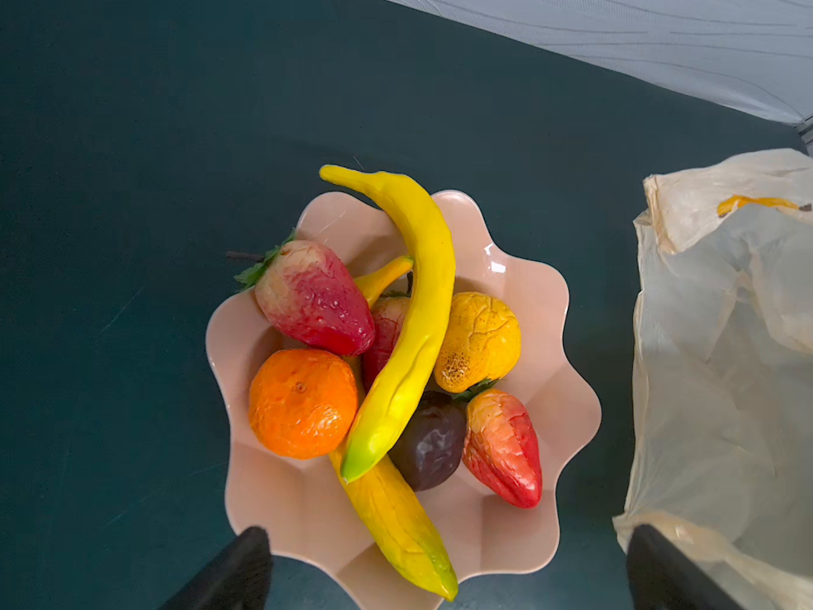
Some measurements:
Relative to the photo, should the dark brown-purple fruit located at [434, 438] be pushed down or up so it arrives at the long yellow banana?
up
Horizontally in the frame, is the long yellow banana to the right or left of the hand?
left
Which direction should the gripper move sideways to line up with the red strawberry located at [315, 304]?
left
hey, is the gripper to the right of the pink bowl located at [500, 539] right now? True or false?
false
